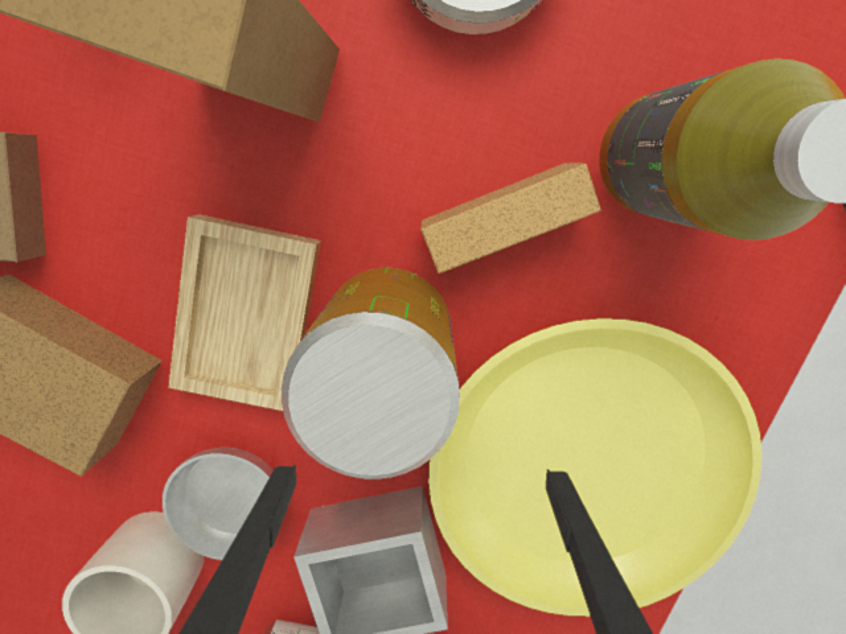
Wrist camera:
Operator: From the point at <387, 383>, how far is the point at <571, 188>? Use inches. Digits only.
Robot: 5
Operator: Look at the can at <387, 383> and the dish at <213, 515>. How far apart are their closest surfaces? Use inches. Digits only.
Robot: 3
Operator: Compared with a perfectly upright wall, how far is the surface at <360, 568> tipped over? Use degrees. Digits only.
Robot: 90
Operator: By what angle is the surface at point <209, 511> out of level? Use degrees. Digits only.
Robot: 0
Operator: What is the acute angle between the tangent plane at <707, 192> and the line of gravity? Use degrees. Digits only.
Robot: 33
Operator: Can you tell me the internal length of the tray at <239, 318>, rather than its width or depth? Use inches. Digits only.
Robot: 3
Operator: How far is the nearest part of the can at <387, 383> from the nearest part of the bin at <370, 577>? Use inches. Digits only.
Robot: 3
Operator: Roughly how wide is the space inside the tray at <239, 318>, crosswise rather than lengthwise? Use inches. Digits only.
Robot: 2
